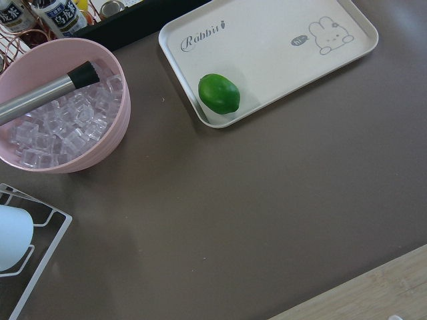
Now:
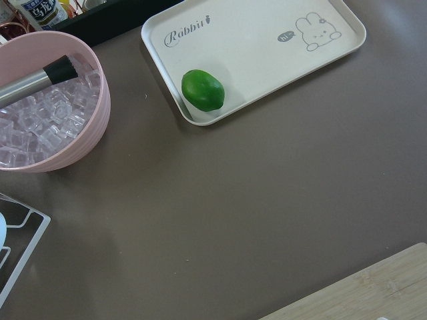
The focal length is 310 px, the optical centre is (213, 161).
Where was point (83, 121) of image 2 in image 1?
[106, 124]
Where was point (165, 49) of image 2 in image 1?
[181, 54]
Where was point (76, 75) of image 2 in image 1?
[98, 80]
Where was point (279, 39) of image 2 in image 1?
[292, 43]
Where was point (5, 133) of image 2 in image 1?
[31, 136]
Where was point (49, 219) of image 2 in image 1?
[70, 218]
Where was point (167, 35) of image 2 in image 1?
[183, 40]
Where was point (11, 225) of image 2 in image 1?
[34, 224]
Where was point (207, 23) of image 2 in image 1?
[222, 28]
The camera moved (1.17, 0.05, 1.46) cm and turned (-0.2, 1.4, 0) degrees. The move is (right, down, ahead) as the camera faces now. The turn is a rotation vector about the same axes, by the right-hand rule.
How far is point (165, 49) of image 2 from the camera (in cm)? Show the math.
Match in image 1: (181, 54)
Lens distortion: small
Without the rotation = (181, 54) rotated by (0.2, -1.4, 0) degrees = (173, 52)
Parallax in x = 173 - 165 = 8 px, too small to triangulate
Estimated depth ≈ 51.0 cm
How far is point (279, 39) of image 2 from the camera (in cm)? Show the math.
Match in image 1: (292, 43)
Lens distortion: small
Without the rotation = (292, 43) rotated by (0.2, -1.4, 0) degrees = (284, 42)
Parallax in x = 284 - 279 = 5 px, too small to triangulate
Estimated depth ≈ 49.3 cm
